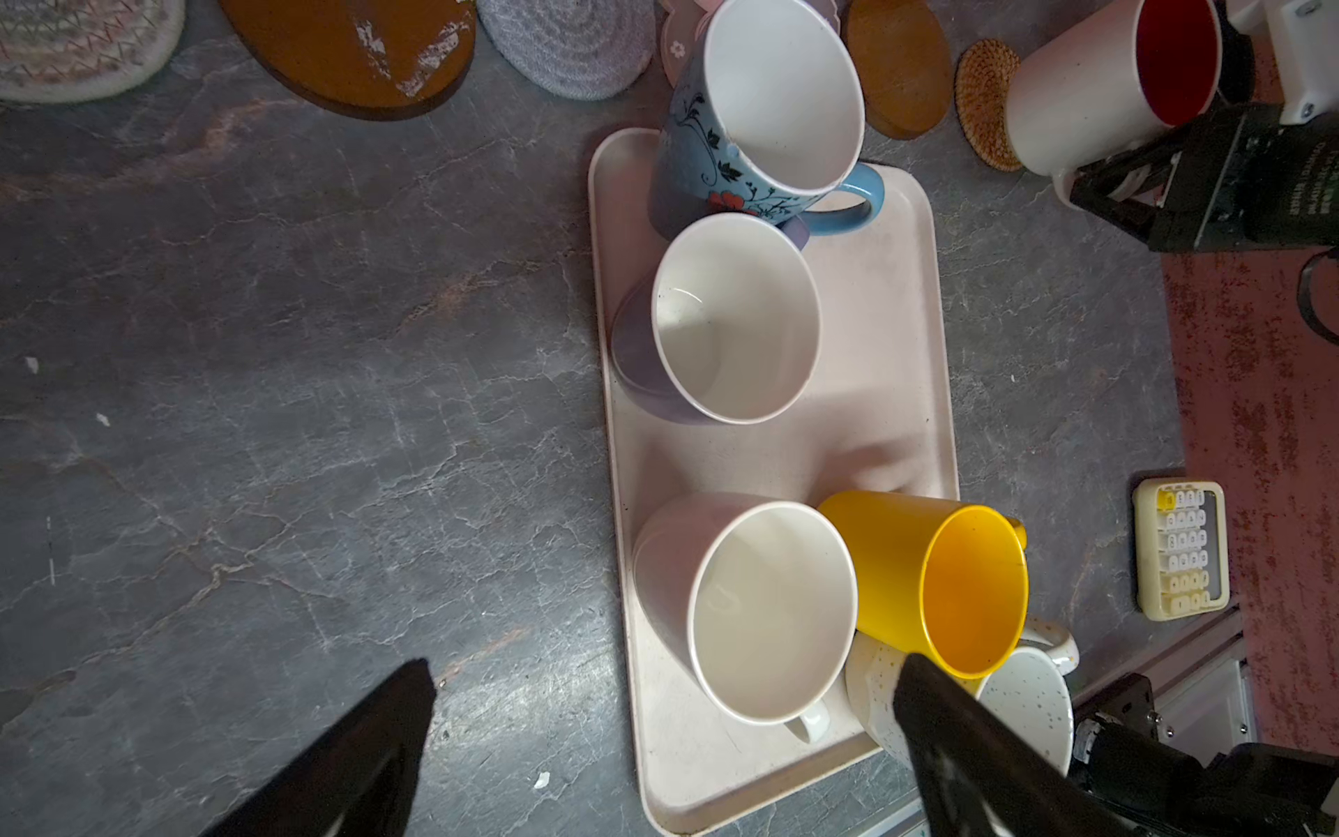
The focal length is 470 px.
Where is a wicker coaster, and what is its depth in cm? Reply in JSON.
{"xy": [987, 65], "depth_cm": 40.9}
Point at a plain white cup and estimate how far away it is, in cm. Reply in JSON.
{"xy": [788, 614], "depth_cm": 23.0}
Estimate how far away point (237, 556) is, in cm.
20.7
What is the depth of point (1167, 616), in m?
0.452
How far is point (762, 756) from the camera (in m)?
0.298
